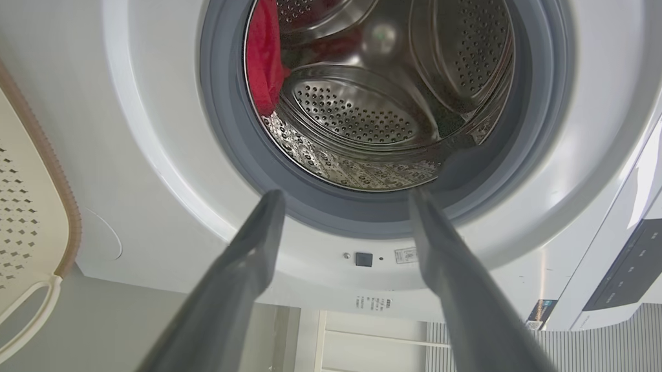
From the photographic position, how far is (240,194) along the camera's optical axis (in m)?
0.39

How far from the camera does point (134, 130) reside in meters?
0.34

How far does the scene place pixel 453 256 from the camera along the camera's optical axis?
7.7cm

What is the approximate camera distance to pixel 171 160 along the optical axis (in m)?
0.38

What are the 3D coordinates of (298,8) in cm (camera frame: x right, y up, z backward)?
(-6.4, 34.8, -61.5)

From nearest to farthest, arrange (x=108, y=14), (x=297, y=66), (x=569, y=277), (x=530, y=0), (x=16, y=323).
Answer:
(x=530, y=0)
(x=108, y=14)
(x=569, y=277)
(x=16, y=323)
(x=297, y=66)

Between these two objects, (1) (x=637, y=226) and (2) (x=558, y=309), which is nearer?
(1) (x=637, y=226)

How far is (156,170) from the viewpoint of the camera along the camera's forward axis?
366mm

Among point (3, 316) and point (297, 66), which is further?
point (297, 66)

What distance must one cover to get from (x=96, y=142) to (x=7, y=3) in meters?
0.15

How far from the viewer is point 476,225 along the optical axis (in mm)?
354

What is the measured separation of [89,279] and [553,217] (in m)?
0.71

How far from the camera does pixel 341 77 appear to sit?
67.0 cm

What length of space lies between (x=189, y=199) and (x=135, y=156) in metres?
0.07

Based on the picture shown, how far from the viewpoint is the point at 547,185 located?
1.019 ft

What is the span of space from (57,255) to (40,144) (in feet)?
0.41

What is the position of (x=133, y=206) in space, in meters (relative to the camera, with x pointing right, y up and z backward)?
(-0.244, -0.025, -0.405)

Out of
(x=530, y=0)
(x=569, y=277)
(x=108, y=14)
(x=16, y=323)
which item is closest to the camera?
(x=530, y=0)

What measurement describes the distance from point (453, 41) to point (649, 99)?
0.39 metres

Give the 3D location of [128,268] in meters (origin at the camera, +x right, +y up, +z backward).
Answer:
(-0.300, -0.122, -0.485)

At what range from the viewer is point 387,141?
0.74 m

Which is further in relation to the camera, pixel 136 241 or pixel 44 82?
pixel 136 241

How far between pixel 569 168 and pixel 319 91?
517mm
